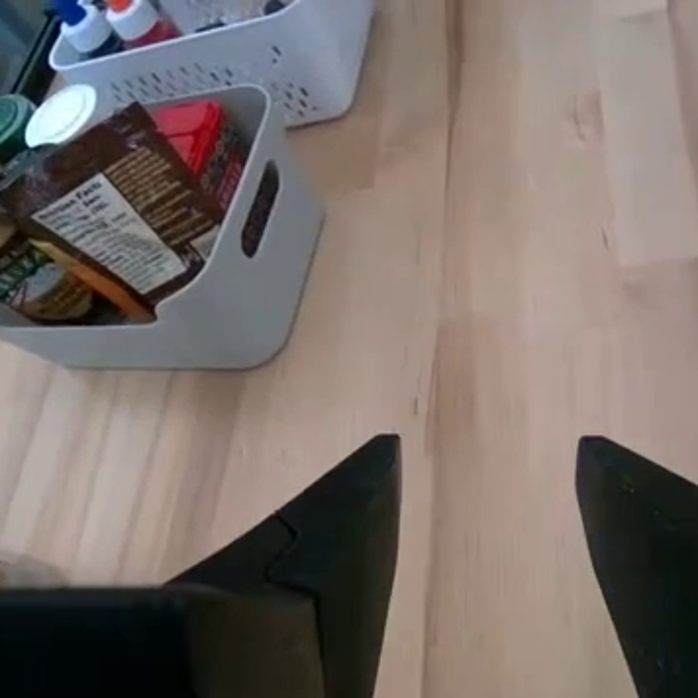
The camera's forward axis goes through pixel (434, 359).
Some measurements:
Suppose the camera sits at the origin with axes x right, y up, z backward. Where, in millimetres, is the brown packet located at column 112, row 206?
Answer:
(-154, 73, -302)
